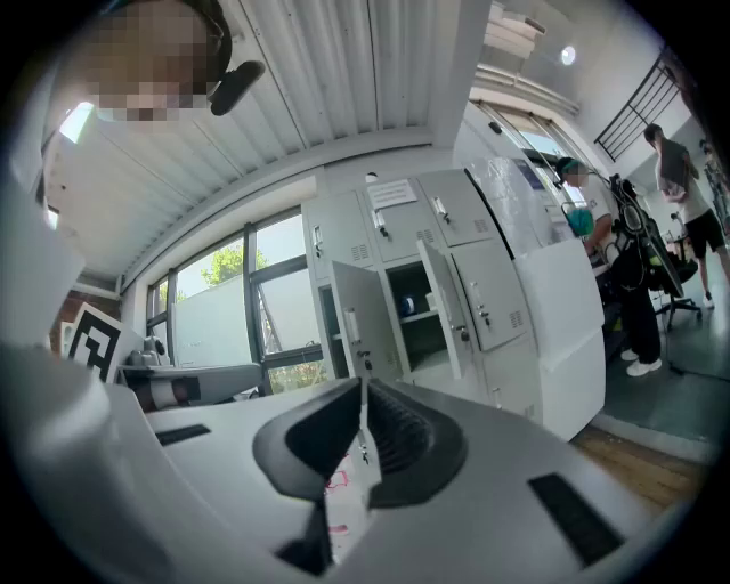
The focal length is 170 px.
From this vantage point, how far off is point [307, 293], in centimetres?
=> That's 153.1 cm.
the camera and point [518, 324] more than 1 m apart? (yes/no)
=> No
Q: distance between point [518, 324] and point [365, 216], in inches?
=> Estimated: 32.6 in.
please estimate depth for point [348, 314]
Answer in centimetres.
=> Estimated at 47.3 cm.
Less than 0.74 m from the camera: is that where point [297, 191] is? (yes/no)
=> No
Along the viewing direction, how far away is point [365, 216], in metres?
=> Point [365, 216] sits about 0.750 m away.
